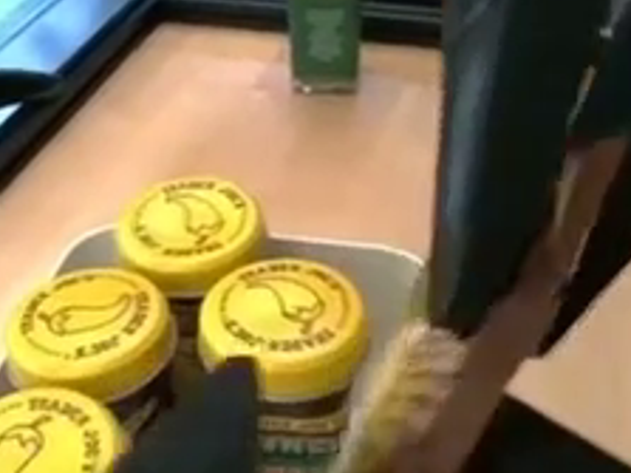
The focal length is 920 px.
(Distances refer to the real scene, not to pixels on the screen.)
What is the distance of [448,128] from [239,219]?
194 millimetres

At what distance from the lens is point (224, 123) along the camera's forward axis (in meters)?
0.562

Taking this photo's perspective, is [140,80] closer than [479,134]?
No

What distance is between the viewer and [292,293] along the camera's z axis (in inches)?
10.57

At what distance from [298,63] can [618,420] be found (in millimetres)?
304

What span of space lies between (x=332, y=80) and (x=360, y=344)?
34.8 cm

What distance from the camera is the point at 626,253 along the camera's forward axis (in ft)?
0.327

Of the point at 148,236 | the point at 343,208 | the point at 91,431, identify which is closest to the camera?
the point at 91,431

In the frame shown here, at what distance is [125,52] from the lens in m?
0.641

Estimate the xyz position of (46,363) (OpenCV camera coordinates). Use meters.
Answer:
(-0.075, 0.035, 0.249)

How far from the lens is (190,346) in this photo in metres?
0.286

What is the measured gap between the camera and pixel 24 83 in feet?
1.806

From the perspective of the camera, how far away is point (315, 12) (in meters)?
0.557

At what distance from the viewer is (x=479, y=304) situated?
0.318ft

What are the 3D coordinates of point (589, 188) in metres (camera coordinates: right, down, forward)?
(0.029, -0.005, 0.099)

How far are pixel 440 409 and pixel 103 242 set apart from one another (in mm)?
267

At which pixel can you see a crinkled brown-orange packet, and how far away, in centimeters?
(383, 471), 9.2 centimeters

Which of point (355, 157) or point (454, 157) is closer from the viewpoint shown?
point (454, 157)
